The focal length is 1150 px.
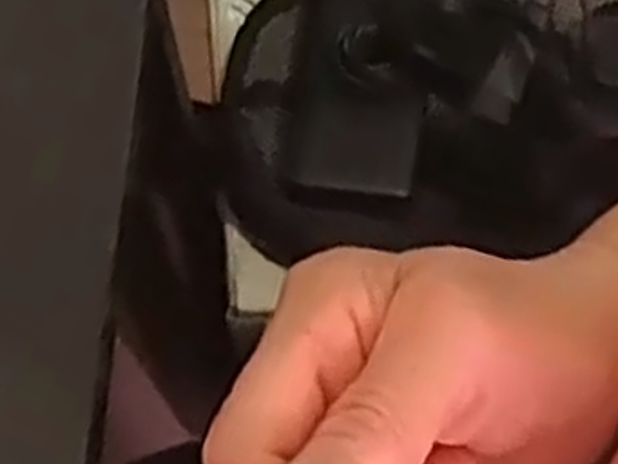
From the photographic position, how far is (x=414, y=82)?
61.7 centimetres

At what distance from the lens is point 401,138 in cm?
60.4

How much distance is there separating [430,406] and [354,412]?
0.018 meters

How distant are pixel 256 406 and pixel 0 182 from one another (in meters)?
0.260

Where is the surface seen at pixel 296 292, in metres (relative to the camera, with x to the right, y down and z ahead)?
(-0.003, 0.014, 0.269)

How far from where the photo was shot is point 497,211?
1.982 feet

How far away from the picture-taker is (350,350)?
0.263 metres

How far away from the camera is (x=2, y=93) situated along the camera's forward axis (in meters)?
0.465

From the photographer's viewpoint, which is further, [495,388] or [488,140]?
[488,140]

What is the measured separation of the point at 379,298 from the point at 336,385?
22 millimetres

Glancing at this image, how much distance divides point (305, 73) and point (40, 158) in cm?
20.3

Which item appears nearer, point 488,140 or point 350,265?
point 350,265

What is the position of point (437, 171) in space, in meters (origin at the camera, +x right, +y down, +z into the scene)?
(0.067, -0.032, 0.601)

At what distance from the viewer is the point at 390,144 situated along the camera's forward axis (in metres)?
0.607

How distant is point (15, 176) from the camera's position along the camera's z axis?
48.0cm

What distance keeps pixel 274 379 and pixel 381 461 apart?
3.2cm

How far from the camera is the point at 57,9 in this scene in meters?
0.446

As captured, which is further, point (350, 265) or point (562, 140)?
point (562, 140)

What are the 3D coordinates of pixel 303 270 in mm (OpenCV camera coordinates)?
(-1, 9, 274)

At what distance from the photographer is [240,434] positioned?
25.2 centimetres

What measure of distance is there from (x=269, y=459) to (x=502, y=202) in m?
0.375
